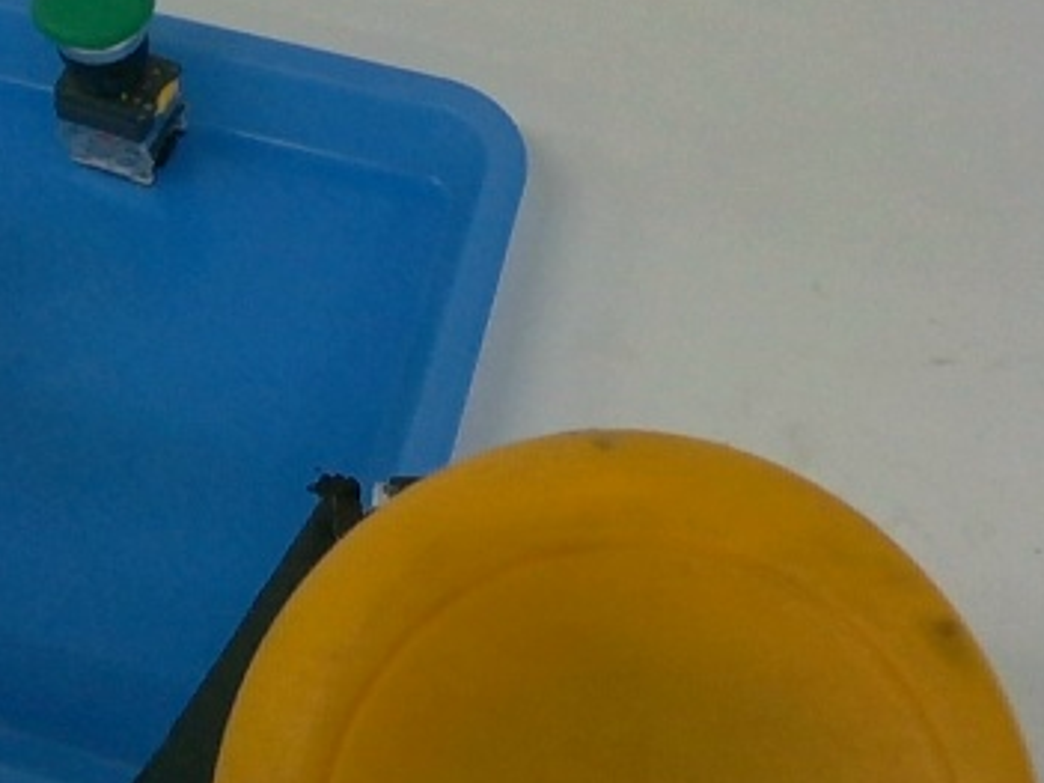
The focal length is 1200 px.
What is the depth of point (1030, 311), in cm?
41.4
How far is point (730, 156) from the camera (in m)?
0.44
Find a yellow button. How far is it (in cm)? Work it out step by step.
Location: (626, 707)
Endpoints: (239, 695), (1006, 695)
Apparent size = 1006 − 239 = 767 px
Physical size ≈ 4.2 cm
Distance from the camera = focal length × physical size / apparent size = 1200 × 4.2 / 767 = 6.6 cm
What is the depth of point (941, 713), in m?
0.06
